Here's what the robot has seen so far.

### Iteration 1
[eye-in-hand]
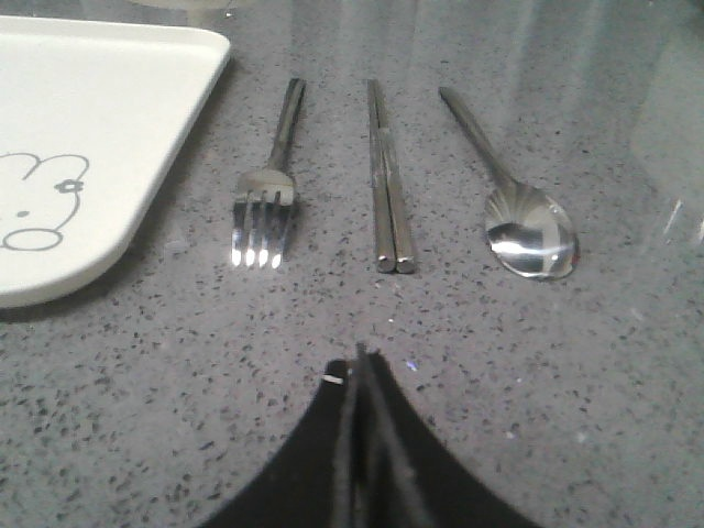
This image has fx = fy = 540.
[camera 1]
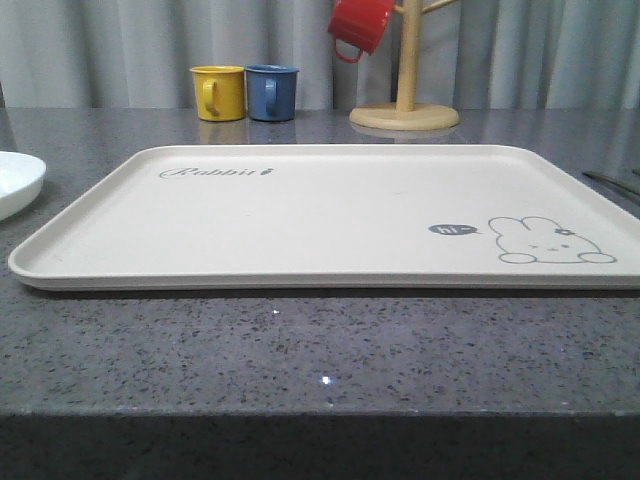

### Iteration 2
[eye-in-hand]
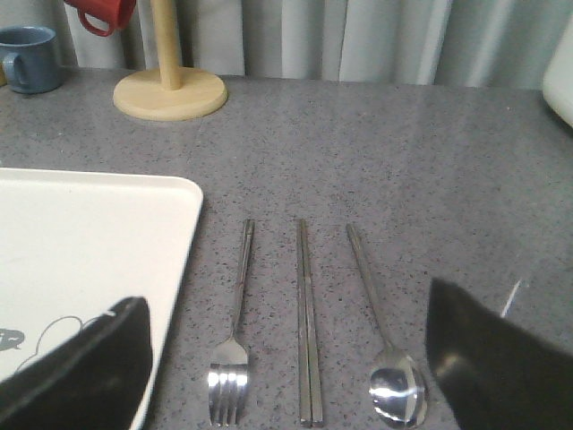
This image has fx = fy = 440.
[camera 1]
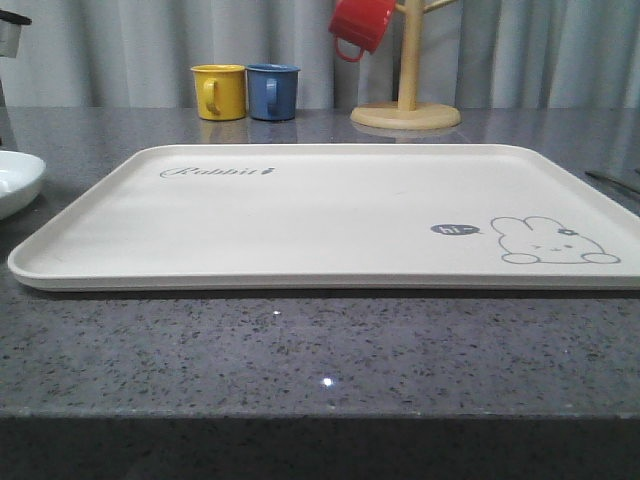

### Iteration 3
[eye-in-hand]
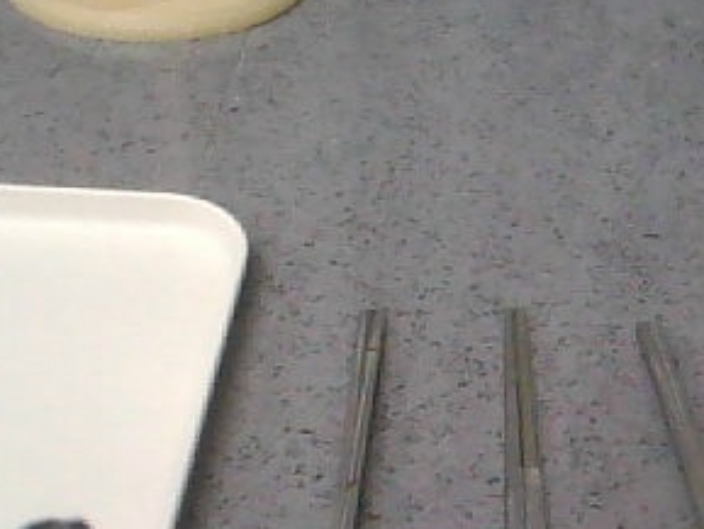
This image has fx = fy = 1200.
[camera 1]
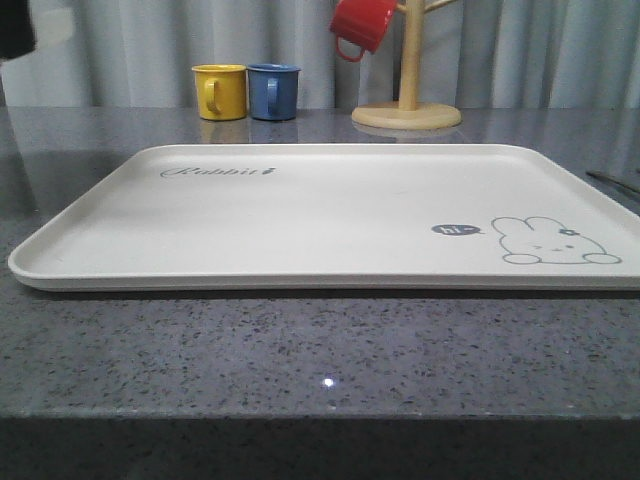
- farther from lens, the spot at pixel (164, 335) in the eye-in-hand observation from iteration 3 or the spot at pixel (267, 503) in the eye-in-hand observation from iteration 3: the spot at pixel (164, 335) in the eye-in-hand observation from iteration 3
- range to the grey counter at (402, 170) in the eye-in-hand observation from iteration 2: 0.485m
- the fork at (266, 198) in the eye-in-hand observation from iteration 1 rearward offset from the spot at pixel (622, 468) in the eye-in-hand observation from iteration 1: 0.072m
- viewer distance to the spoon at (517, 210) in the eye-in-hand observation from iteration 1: 0.233m
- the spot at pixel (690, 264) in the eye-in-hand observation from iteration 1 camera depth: 0.217m
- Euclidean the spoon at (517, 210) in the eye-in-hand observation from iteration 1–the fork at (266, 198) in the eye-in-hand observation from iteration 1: 0.107m
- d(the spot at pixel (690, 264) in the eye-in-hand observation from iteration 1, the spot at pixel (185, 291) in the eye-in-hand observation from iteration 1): 0.195m
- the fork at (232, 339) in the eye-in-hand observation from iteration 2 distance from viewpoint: 0.303m
